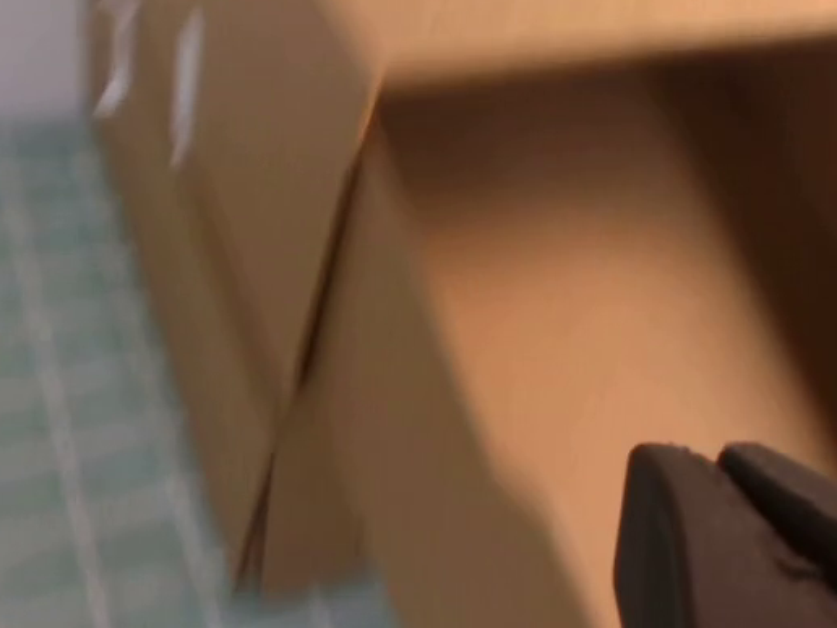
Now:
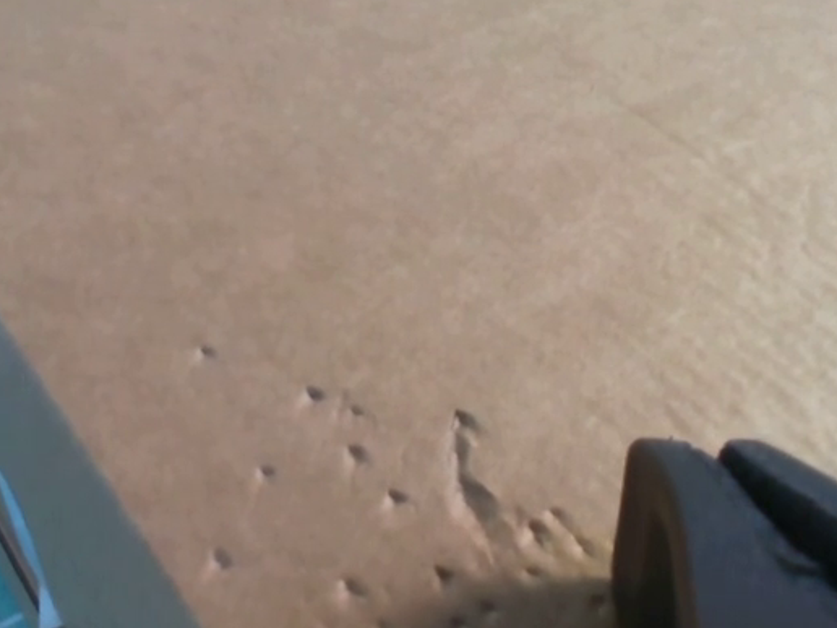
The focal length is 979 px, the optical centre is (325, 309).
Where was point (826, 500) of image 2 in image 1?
on the gripper
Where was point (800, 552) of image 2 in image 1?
on the gripper
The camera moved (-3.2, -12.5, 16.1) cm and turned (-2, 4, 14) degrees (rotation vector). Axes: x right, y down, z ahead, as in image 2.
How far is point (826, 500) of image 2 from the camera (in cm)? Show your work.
Same point in image 1: it moves with the camera, so can't triangulate
Depth by eye ≈ 9.8 cm
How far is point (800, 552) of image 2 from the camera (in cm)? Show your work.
Same point in image 1: it moves with the camera, so can't triangulate
Depth by eye ≈ 9.0 cm
